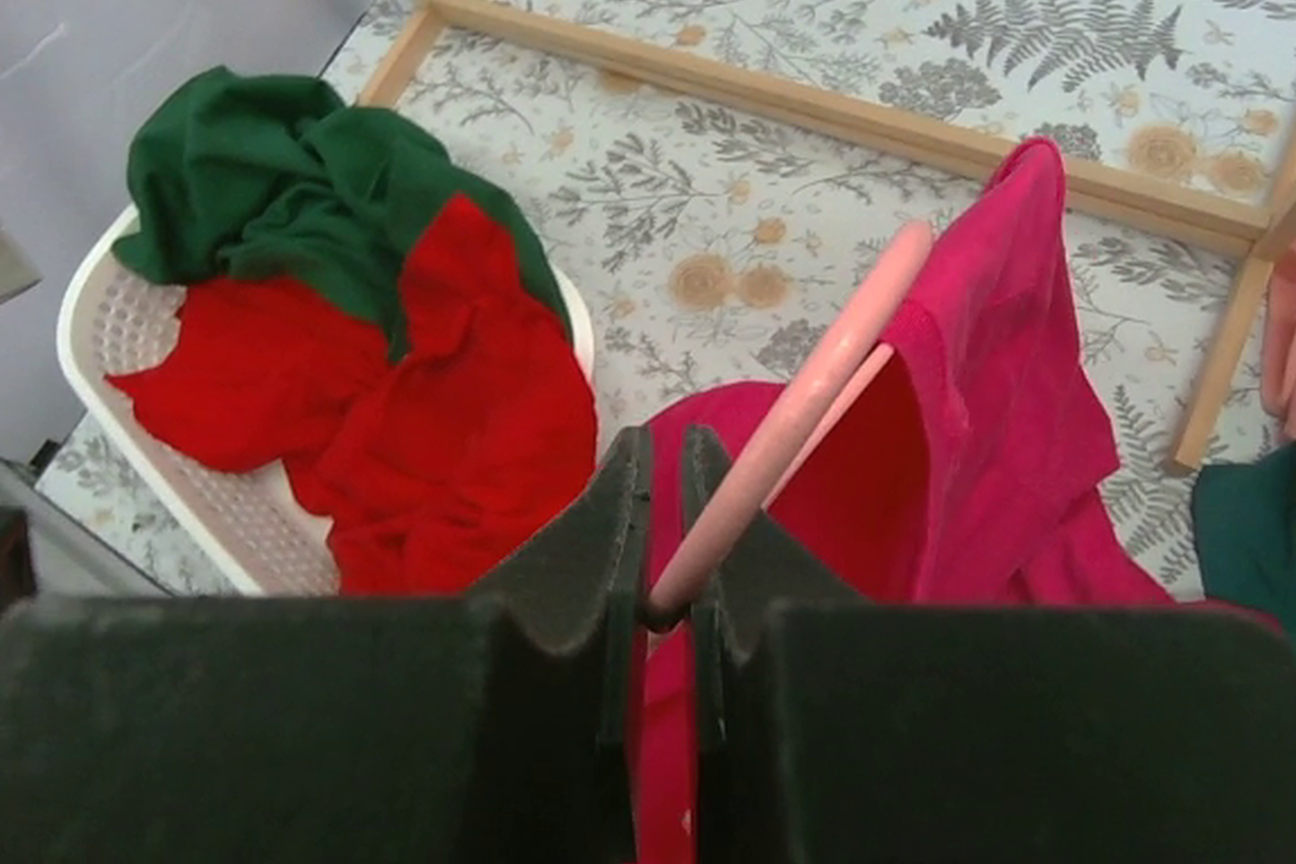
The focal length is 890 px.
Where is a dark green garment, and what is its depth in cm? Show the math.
Pixel: (258, 177)
Endpoints: (331, 301), (385, 110)
Size in the image = sqrt((385 - 331)^2 + (301 - 110)^2) = 198 px
Physical size: about 11.8 cm
Depth = focal length * physical size / size in the image = 890 * 11.8 / 198 = 53.0 cm
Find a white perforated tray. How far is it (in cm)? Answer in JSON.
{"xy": [263, 540], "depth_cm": 51.6}
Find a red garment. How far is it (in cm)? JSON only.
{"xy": [475, 450], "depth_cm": 44.9}
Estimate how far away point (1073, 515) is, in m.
0.431
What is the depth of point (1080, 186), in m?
0.505
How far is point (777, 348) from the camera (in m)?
0.540
